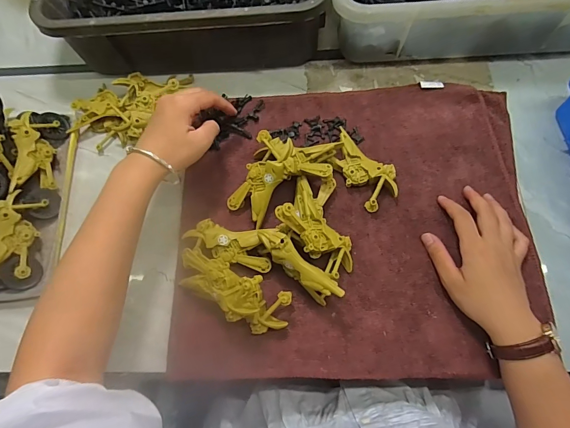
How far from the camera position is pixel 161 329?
37.9 cm

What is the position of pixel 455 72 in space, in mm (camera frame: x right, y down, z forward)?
(229, -190, 463)

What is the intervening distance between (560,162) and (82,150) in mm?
604

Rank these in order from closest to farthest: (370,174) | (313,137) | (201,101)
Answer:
(201,101)
(370,174)
(313,137)

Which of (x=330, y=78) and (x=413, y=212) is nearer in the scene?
(x=413, y=212)

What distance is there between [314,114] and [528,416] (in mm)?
383

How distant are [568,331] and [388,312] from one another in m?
0.182

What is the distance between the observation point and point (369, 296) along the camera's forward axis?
1.223 ft

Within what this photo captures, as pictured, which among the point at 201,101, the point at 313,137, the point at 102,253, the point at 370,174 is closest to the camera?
the point at 102,253

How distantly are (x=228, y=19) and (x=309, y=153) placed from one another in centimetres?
17.6

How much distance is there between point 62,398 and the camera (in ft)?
0.722

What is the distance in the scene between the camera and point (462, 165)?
1.343 ft

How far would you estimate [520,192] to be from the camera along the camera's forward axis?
1.322 feet

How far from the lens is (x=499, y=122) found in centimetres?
42.4

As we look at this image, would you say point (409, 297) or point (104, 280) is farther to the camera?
point (409, 297)

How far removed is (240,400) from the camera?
49.6cm

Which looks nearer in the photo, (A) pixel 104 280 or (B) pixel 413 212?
(A) pixel 104 280

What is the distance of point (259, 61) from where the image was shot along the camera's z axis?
0.484 m

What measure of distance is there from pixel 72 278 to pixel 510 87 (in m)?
0.538

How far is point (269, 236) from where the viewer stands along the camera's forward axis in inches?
14.02

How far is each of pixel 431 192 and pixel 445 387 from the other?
240 mm

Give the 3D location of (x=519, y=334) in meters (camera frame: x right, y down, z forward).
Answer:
(0.211, 0.108, 0.310)

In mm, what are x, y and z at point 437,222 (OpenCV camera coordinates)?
(173, 9, 391)
